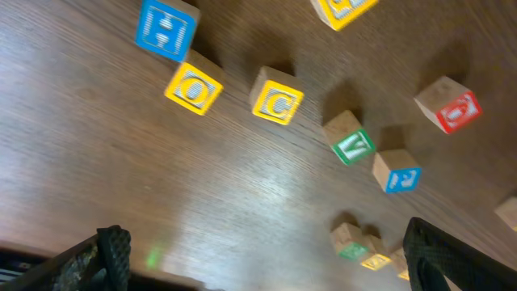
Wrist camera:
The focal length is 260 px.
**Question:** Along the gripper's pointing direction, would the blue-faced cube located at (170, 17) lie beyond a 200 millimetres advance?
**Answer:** no

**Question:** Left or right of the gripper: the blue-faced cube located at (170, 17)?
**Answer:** left

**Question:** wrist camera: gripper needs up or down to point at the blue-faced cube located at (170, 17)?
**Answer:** up

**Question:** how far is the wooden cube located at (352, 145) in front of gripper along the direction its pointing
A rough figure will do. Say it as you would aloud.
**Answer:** one hundred thirty-two millimetres

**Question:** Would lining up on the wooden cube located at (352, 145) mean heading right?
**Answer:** yes

